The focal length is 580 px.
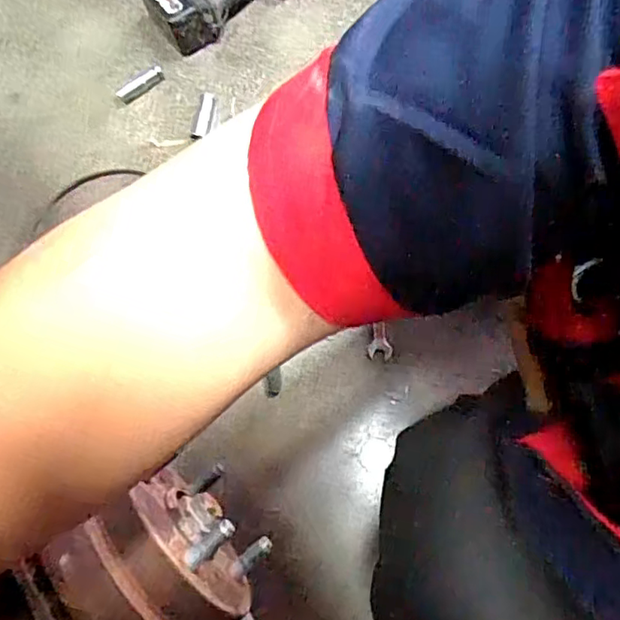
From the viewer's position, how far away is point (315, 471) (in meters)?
0.765

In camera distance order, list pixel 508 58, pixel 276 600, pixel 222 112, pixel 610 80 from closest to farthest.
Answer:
pixel 610 80, pixel 508 58, pixel 276 600, pixel 222 112

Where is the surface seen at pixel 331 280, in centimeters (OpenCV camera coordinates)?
(0.8, -1.0, 19.3)

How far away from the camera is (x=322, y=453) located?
764 millimetres

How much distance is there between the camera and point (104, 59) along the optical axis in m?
0.939

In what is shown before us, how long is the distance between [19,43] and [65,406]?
0.995 metres

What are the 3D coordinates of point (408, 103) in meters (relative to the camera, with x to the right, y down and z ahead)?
(0.029, -0.061, 0.163)

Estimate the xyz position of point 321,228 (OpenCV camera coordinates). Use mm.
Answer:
(4, -26, 184)

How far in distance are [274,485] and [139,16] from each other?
2.552 ft

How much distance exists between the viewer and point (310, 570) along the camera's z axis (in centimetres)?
75.9

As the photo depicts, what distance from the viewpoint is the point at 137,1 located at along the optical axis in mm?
959

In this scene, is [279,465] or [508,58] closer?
[508,58]

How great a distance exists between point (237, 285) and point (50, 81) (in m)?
0.903

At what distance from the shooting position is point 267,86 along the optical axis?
893 mm

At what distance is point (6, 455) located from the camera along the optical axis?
18.4 cm

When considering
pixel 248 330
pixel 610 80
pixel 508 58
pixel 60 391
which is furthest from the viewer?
pixel 248 330

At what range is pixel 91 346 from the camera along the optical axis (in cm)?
19.6

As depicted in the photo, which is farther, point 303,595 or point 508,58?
point 303,595

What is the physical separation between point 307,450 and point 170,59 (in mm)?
649

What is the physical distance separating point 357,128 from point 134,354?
4.12 inches

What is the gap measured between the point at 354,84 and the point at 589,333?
12.4 centimetres

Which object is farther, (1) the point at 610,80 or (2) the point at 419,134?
(2) the point at 419,134

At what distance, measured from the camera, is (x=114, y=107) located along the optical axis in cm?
92.2
